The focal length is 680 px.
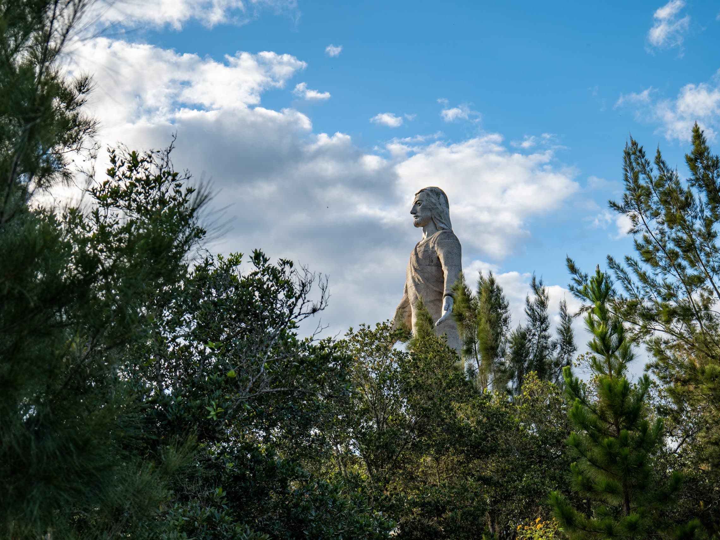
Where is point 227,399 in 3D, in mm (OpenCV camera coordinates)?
(-1070, 1048, 5437)

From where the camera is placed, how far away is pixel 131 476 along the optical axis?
11.3ft

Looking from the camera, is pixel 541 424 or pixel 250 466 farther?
pixel 541 424

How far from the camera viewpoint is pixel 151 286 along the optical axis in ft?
10.7

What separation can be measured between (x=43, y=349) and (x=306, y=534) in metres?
3.39

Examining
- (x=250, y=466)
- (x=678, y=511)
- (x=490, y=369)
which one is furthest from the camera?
(x=490, y=369)

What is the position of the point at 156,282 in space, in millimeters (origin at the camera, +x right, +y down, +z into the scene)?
(-998, 62, 3293)

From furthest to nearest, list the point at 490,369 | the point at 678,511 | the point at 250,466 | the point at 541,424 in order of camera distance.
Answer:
the point at 490,369
the point at 541,424
the point at 678,511
the point at 250,466

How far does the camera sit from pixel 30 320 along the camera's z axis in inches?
109

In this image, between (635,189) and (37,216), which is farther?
(635,189)

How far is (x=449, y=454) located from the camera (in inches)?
371

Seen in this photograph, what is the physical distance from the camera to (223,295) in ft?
20.1

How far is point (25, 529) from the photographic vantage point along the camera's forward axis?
2938mm

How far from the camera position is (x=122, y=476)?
329cm

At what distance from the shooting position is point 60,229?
289 centimetres

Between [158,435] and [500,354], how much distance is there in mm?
11344

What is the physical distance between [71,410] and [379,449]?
19.1ft

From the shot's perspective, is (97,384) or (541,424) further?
(541,424)

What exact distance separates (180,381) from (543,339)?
1218 centimetres

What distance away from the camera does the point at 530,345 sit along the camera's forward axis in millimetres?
16117

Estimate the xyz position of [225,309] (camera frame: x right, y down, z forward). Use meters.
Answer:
(-1.20, 0.35, 5.99)

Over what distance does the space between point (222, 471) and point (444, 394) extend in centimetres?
461

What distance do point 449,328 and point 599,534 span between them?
6.87m
